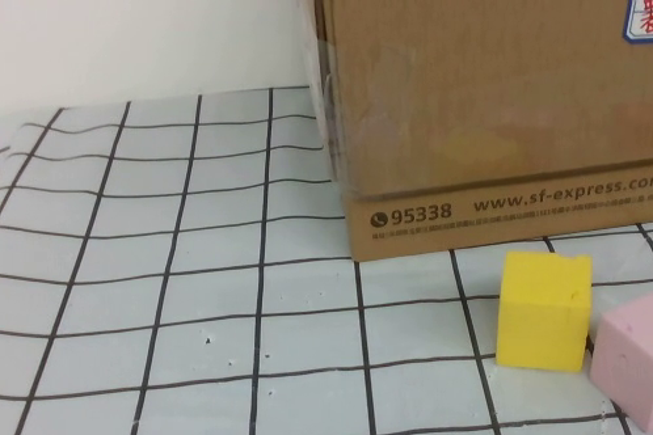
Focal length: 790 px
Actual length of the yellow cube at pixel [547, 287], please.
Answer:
It comes to about 49 millimeters.
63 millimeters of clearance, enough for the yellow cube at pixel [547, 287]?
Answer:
yes
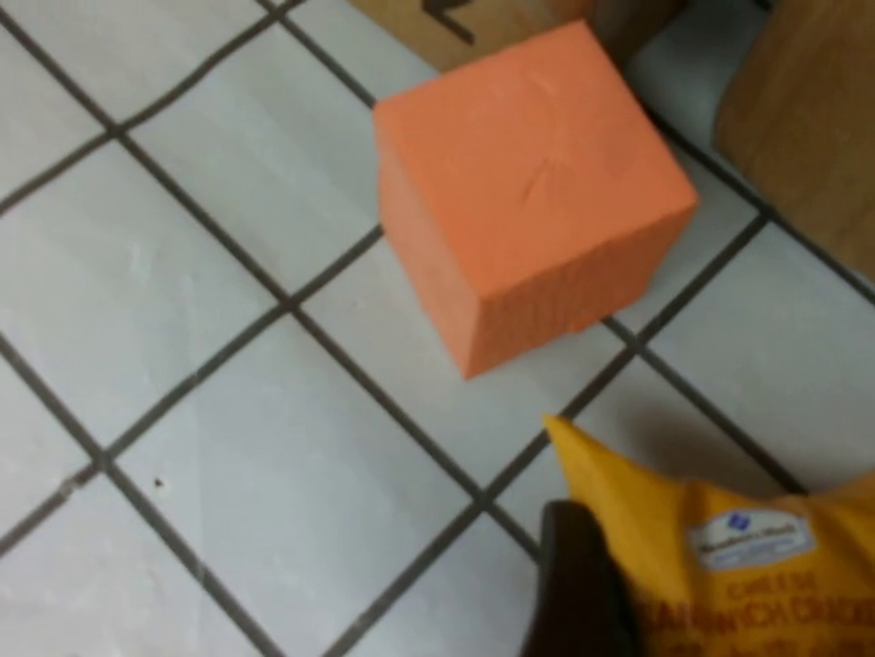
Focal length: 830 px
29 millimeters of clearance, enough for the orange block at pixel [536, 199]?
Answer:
no
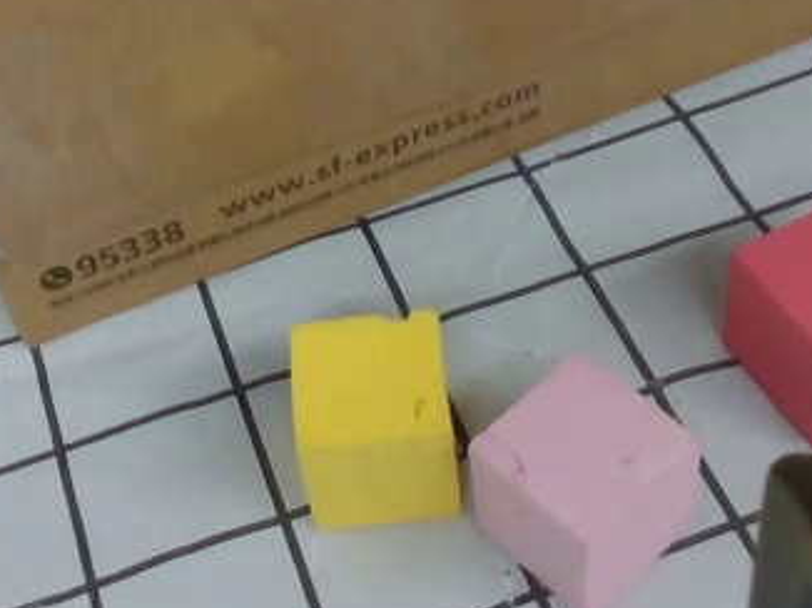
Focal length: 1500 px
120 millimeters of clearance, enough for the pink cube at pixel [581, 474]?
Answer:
yes
